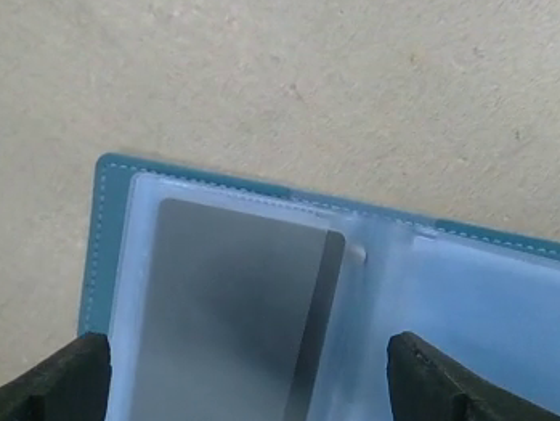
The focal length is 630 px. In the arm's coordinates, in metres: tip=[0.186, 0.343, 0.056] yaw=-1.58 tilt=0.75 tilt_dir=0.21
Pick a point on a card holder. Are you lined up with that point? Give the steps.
Card holder: pixel (251, 302)
Going straight down, the gripper lands at: (275, 313)
Error right in the image ≈ -0.007 m
Error up in the image ≈ 0.002 m
Image right, in the arm's axes = (cos(yaw), sin(yaw)) = (cos(-1.58), sin(-1.58)) = (-0.009, -1.000)
Image up, in the arm's axes = (-sin(yaw), cos(yaw)) = (1.000, -0.009)
Move = error right × image right + error up × image up = -0.007 × (-0.009, -1.000) + 0.002 × (1.000, -0.009) = (0.002, 0.007) m
New position = tip + move = (0.186, 0.343) + (0.002, 0.007) = (0.188, 0.350) m
Distance to move = √(0.002² + 0.007²) = 0.007 m
Lined up (within 0.02 m)? 0.007 < 0.02, so yes
